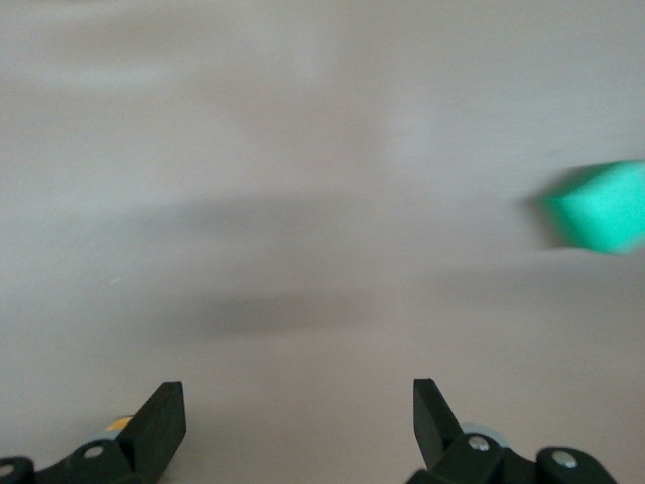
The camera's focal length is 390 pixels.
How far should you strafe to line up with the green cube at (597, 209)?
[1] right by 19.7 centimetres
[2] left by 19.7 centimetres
1
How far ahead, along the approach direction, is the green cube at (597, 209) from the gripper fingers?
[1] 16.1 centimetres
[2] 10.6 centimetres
2
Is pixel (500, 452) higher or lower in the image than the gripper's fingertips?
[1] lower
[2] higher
1
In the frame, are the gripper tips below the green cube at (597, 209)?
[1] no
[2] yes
2
